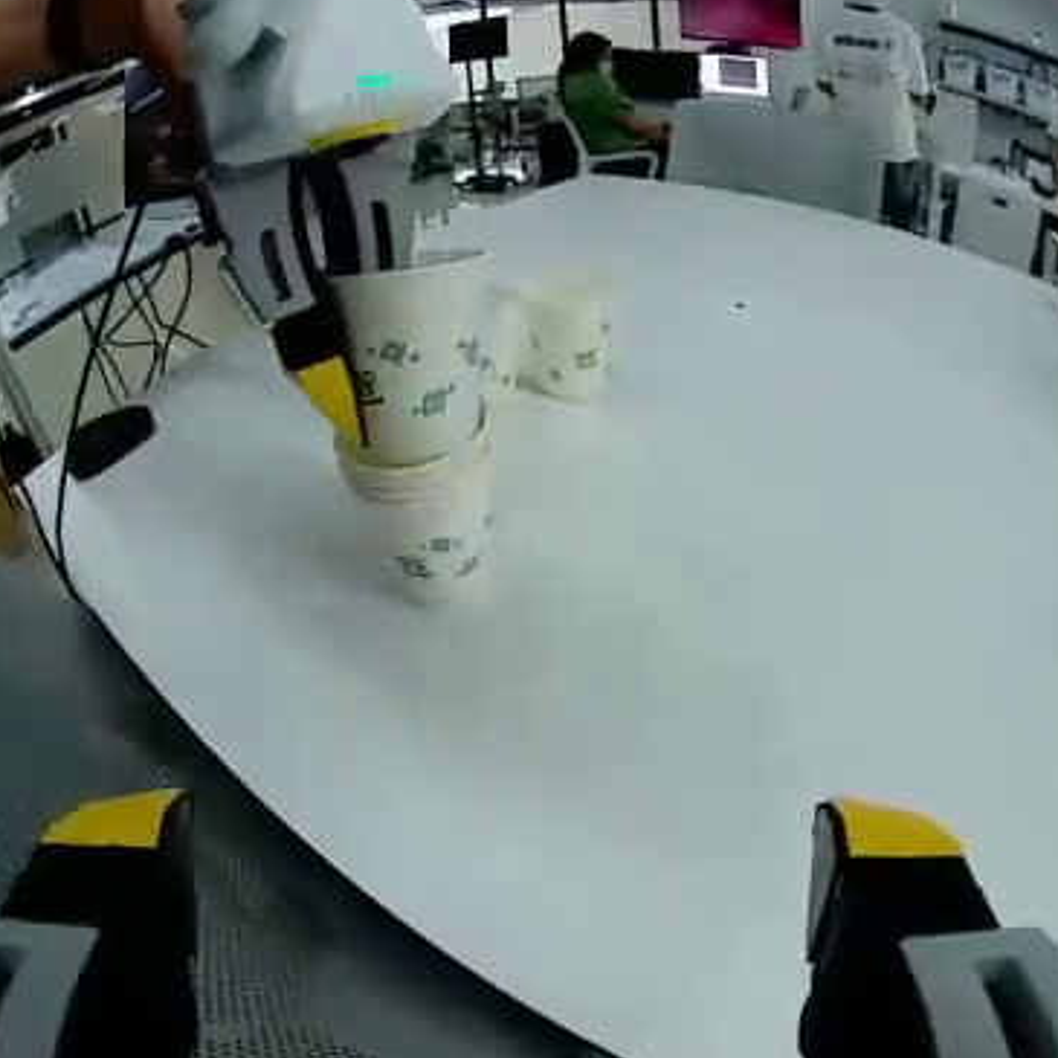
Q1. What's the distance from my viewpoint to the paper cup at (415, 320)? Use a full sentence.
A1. The paper cup at (415, 320) has a depth from the camera of 220 mm.

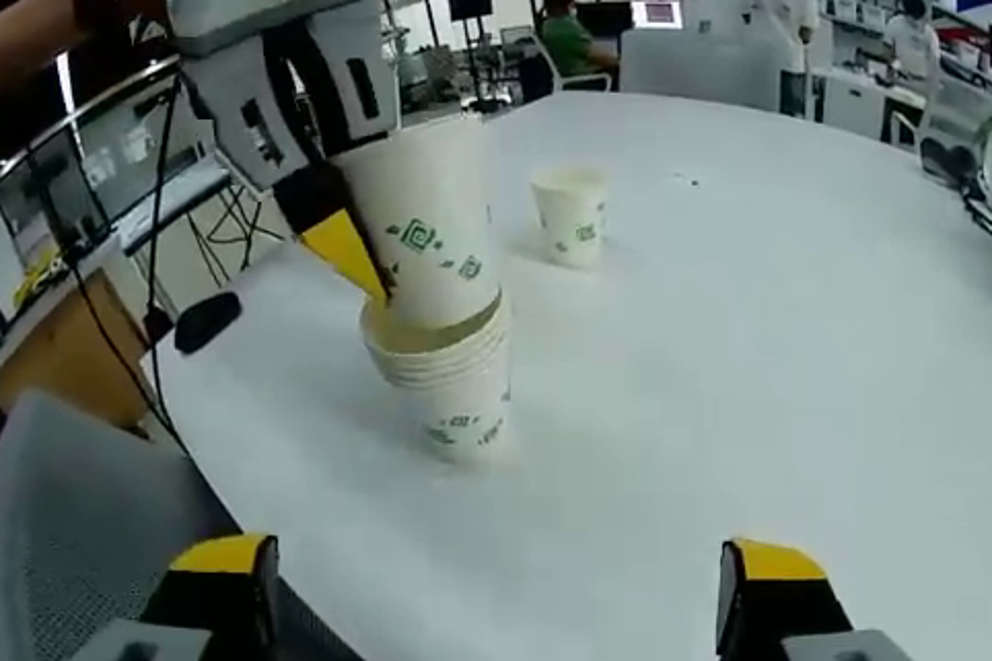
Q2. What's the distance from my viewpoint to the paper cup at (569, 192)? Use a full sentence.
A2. The paper cup at (569, 192) has a depth from the camera of 343 mm.

